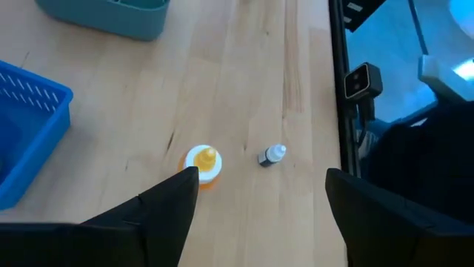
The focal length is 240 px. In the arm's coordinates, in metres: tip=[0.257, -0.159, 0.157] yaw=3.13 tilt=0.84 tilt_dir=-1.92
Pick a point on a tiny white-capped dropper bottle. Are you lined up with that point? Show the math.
Tiny white-capped dropper bottle: pixel (270, 156)
Spot straight below the gripper: (194, 215)
Error right in the image: about 0.073 m
Error up in the image: about 0.062 m
Image right, in the arm's axes = (cos(yaw), sin(yaw)) = (cos(3.13), sin(3.13)) = (-1.000, 0.012)
Image up, in the arm's axes = (-sin(yaw), cos(yaw)) = (-0.012, -1.000)
Move = error right * image right + error up * image up = 0.073 * (-1.000, 0.012) + 0.062 * (-0.012, -1.000) = (-0.074, -0.061) m
Target = tip + move = (0.257, -0.159) + (-0.074, -0.061) = (0.183, -0.220) m
Length of the move = sqrt((-0.074)^2 + (-0.061)^2) = 0.096 m
Lined up (within 0.02 m)? 0.096 >= 0.02, so no
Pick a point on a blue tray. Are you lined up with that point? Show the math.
Blue tray: pixel (35, 99)
Spot straight below the gripper: (194, 215)
Error right in the image: about -0.159 m
Error up in the image: about 0.093 m
Image right, in the arm's axes = (cos(yaw), sin(yaw)) = (cos(3.13), sin(3.13)) = (-1.000, 0.012)
Image up, in the arm's axes = (-sin(yaw), cos(yaw)) = (-0.012, -1.000)
Move = error right * image right + error up * image up = -0.159 * (-1.000, 0.012) + 0.093 * (-0.012, -1.000) = (0.158, -0.095) m
Target = tip + move = (0.257, -0.159) + (0.158, -0.095) = (0.415, -0.254) m
Length of the move = sqrt(0.158^2 + (-0.095)^2) = 0.184 m
Lined up (within 0.02 m)? 0.184 >= 0.02, so no
